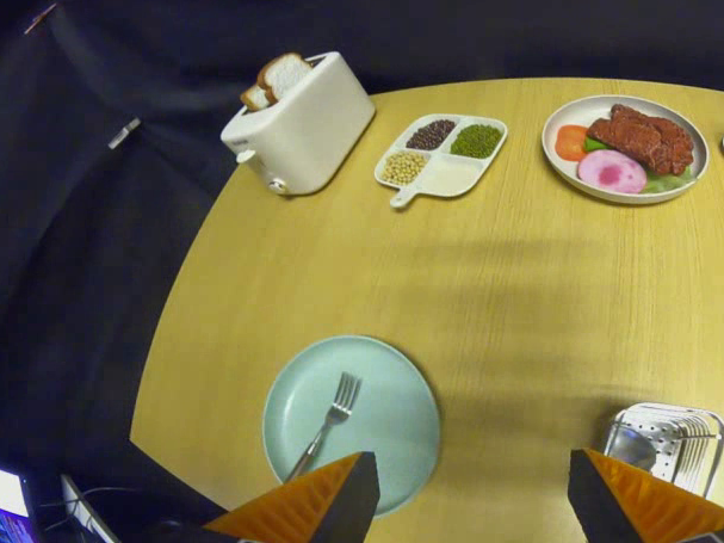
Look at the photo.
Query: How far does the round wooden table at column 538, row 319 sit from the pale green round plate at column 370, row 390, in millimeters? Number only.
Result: 183
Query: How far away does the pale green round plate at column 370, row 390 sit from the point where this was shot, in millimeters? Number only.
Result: 371
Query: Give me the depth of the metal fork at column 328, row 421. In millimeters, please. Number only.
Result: 374
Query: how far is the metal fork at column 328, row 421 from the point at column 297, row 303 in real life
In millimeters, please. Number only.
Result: 176
